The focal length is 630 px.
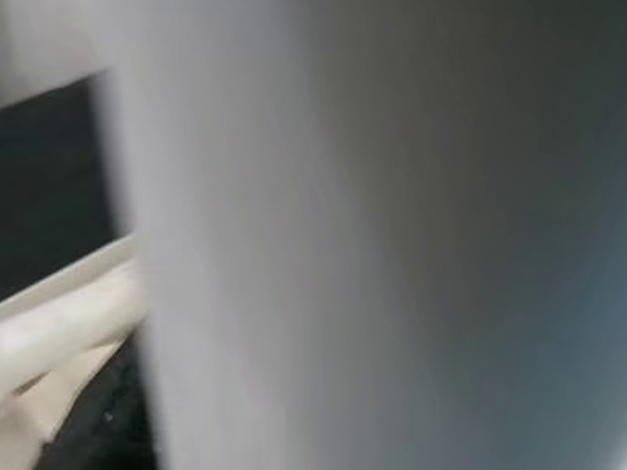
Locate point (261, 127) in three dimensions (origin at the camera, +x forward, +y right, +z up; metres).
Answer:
(0.083, -0.007, 0.014)

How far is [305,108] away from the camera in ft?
0.236

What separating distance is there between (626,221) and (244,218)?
0.050 meters

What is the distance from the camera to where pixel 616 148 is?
75 mm

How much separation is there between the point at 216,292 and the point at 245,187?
15mm

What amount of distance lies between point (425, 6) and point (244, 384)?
0.179 ft

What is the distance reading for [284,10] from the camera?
0.255 feet

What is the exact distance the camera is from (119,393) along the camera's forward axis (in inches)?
3.26

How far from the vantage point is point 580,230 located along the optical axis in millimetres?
78

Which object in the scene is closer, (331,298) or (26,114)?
(331,298)

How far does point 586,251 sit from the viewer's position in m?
0.079

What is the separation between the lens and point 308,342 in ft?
0.284

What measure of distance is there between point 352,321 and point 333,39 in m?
0.039

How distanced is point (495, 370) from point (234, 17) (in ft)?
0.222

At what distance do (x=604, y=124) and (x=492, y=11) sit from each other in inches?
1.05

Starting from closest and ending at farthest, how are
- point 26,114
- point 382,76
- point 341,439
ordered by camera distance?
point 382,76 < point 341,439 < point 26,114

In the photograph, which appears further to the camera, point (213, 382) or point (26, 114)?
point (26, 114)

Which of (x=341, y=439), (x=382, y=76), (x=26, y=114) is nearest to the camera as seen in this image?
(x=382, y=76)

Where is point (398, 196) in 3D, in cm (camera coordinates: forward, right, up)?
(8.1, 1.1, 0.5)

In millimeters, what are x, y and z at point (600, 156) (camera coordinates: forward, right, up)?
(76, 37, 10)

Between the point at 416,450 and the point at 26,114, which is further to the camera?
the point at 26,114

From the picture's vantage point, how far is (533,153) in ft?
0.251

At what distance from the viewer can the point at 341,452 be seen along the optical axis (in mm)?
92
